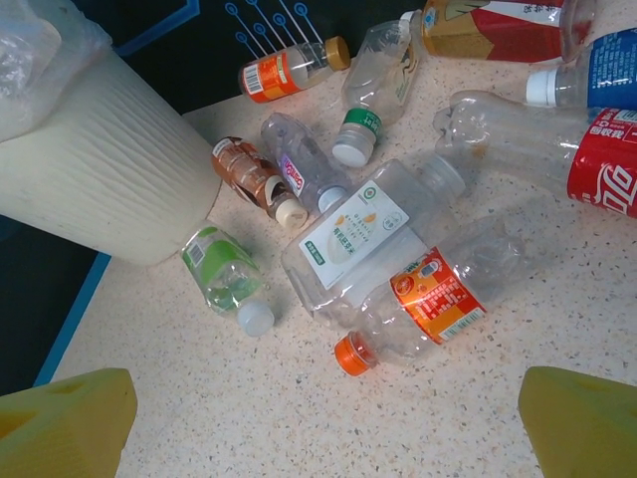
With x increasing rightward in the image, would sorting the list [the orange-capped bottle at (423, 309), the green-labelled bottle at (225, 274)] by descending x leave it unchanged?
yes

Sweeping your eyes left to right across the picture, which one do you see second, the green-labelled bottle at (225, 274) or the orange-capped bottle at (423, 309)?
the orange-capped bottle

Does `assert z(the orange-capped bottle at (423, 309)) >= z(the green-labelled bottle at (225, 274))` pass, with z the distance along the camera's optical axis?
no

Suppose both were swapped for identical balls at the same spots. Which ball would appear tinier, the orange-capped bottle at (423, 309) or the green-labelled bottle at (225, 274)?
the green-labelled bottle

